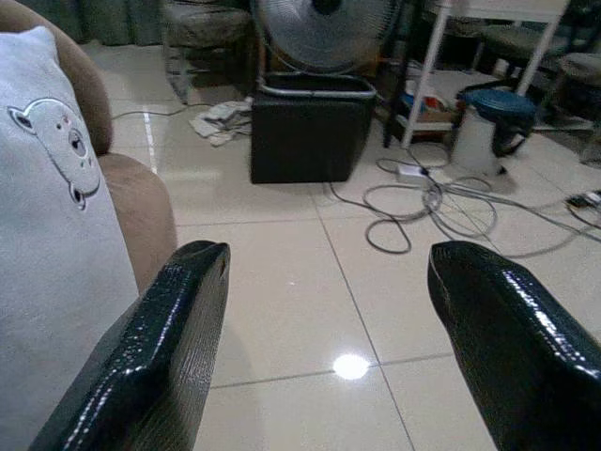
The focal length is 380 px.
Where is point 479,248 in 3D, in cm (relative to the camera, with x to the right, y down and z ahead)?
(4.1, 0.6, 8.8)

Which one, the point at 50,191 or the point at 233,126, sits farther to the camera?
the point at 233,126

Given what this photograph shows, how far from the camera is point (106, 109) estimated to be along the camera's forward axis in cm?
76.4

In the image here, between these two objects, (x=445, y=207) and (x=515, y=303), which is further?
(x=445, y=207)

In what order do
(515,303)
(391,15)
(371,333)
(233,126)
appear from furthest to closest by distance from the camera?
1. (233,126)
2. (391,15)
3. (371,333)
4. (515,303)

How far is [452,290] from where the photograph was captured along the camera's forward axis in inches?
3.53

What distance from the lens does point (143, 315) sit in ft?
0.206

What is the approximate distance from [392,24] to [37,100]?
3.807ft

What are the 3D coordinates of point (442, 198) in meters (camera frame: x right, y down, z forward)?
(0.527, -0.083, 1.413)

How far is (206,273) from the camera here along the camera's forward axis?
0.252ft

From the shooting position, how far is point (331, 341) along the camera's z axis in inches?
35.92

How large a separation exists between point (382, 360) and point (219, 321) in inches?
34.26

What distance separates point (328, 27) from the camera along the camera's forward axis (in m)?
1.199

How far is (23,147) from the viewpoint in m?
0.269

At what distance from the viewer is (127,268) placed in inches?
14.60

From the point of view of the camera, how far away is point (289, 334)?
36.09 inches

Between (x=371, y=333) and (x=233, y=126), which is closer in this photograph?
(x=371, y=333)

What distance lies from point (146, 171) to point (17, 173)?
1.737ft

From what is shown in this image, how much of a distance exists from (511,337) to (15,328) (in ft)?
0.905

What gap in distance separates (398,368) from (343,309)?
194mm

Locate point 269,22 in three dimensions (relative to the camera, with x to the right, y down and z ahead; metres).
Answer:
(-0.099, -0.637, 1.223)

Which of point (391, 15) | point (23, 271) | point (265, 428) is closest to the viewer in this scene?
point (23, 271)

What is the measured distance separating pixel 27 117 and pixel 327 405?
736 millimetres
